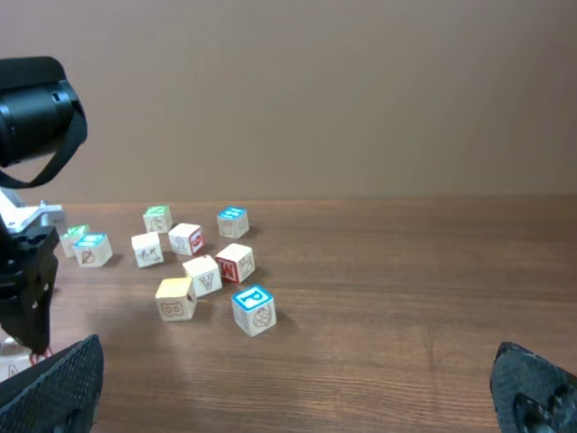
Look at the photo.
the spot at pixel [145, 402] depth value (centimetres): 31
spatial distance the spot at pixel [141, 257] to the spot at pixel [1, 182] (centimetres): 22
camera range to the spot at pixel [369, 211] (centimetres): 58
nearest pick (the spot at pixel [1, 182], the spot at pixel [384, 238]): spot at pixel [1, 182]
depth reading for the spot at pixel [535, 70] (centimetres): 51
